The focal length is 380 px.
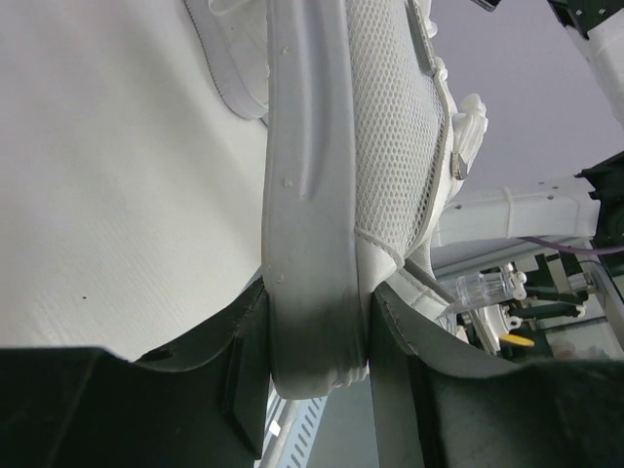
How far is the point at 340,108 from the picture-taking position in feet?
0.390

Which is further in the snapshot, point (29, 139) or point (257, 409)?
point (29, 139)

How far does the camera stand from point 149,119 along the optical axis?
0.349 metres

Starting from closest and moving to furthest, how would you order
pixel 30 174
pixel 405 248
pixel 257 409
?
1. pixel 257 409
2. pixel 405 248
3. pixel 30 174

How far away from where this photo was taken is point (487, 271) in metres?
0.909

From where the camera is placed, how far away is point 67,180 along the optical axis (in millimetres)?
262

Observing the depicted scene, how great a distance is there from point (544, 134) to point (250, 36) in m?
0.565

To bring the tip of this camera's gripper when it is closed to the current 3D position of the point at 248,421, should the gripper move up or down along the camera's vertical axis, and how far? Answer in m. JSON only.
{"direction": "down", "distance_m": 0.025}

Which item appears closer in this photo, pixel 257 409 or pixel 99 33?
pixel 257 409

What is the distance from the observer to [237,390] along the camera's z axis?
0.078 m

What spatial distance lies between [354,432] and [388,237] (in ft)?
1.389

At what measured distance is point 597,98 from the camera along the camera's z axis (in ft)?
2.151

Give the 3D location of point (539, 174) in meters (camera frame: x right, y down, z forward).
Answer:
(0.429, -0.117, 0.727)

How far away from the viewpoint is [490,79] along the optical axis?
68.5cm

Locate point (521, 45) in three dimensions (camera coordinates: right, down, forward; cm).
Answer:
(35.2, -32.7, 65.0)

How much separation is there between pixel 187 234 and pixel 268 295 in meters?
0.245

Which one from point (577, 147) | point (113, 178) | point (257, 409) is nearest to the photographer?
point (257, 409)

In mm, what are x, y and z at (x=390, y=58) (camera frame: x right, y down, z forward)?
(23, -56, 121)

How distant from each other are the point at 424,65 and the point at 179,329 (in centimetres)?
26.1

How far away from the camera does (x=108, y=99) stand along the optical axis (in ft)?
1.037

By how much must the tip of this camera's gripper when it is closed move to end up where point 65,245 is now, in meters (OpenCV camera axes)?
(-0.165, -0.012, 0.097)

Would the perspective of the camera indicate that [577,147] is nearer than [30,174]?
No

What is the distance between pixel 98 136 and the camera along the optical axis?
29.6 cm

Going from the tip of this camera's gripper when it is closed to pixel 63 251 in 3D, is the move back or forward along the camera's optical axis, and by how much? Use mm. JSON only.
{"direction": "forward", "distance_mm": 95}

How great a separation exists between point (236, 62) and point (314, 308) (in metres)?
0.412

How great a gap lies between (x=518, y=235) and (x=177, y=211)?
381mm

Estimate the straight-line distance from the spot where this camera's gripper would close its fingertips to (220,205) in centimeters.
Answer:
27.1
